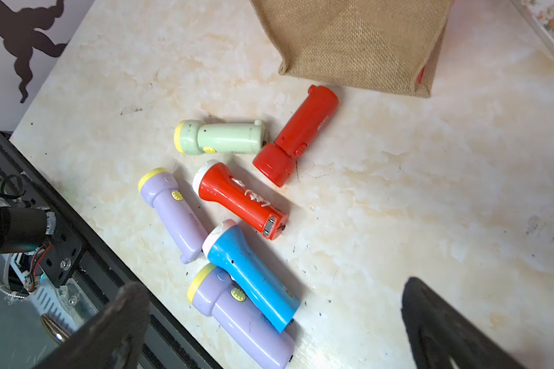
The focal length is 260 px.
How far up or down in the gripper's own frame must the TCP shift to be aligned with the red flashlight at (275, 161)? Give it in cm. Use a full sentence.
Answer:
For the arm to point straight at the red flashlight at (275, 161), its up/down shift in the gripper's own frame is 5.6 cm down.
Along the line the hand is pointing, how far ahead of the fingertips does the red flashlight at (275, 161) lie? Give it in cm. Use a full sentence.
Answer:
Along the tool axis, the red flashlight at (275, 161) sits beyond the tool tip by 19.6 cm.
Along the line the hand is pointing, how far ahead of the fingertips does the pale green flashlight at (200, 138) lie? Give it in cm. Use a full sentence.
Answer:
Along the tool axis, the pale green flashlight at (200, 138) sits beyond the tool tip by 24.6 cm.
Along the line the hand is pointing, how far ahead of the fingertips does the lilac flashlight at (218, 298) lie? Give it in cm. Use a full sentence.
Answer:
Along the tool axis, the lilac flashlight at (218, 298) sits beyond the tool tip by 11.9 cm.
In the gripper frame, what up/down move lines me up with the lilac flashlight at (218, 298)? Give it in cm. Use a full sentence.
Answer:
In the gripper frame, the vertical correction needed to align with the lilac flashlight at (218, 298) is 16.9 cm down.
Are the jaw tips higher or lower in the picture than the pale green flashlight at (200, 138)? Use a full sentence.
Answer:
The jaw tips are lower in the picture.
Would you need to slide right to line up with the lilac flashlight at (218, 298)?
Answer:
no
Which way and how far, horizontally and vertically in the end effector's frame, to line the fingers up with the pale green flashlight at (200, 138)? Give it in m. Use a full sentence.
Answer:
To center the pale green flashlight at (200, 138) on the tool axis, the gripper moves 0.099 m left and 0.053 m down.
